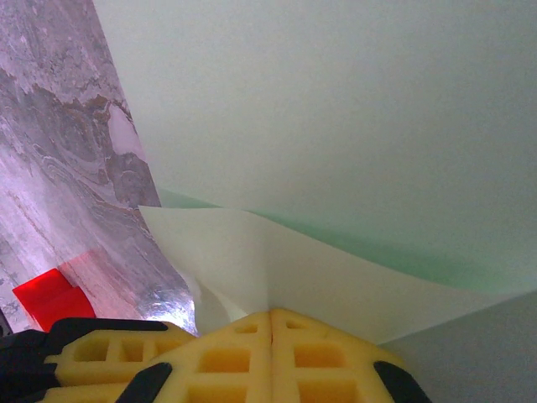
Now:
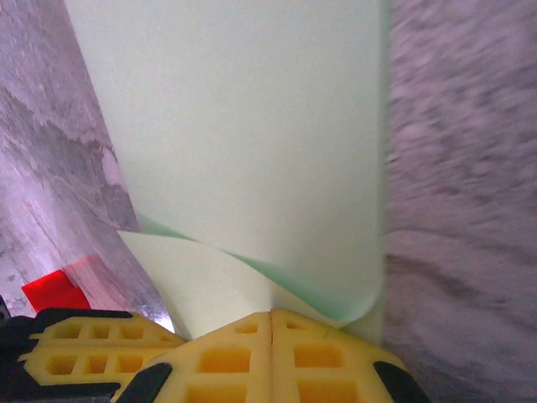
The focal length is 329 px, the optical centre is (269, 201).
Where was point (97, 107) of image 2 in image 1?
[102, 49]
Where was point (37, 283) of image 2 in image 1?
[29, 284]
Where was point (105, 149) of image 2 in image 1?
[112, 106]
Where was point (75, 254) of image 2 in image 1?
[73, 250]
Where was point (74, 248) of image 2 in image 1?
[71, 242]
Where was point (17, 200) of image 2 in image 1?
[1, 194]
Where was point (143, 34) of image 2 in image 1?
out of view
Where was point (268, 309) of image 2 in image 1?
moved
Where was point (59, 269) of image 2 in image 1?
[54, 268]
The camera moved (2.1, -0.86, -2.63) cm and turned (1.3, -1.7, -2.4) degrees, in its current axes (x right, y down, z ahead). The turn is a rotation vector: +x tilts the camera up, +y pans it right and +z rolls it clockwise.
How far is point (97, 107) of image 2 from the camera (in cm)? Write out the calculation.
Match in image 1: (102, 49)
Lens distortion: small
Corrected for the turn = (102, 49) rotated by (-1.3, 1.7, 2.4) degrees = (122, 54)
Shift in y = 54 - 107 = -53 px
Pixels from centre = 54 - 201 = -147 px
Depth = (focal length × move down - pixels from centre × move ahead) / shift = (329 × (-0.86) - (-147) × (-2.63)) / (-53) = (-282.94 - 386.61) / (-53) = -669.55 / (-53) = 12.6 cm
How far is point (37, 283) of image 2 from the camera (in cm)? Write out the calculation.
Match in image 1: (29, 284)
Lens distortion: small
Corrected for the turn = (29, 284) rotated by (-1.3, 1.7, 2.4) degrees = (39, 280)
Shift in y = 280 - 283 = -3 px, too small to triangulate
Estimated depth ≈ 27.9 cm
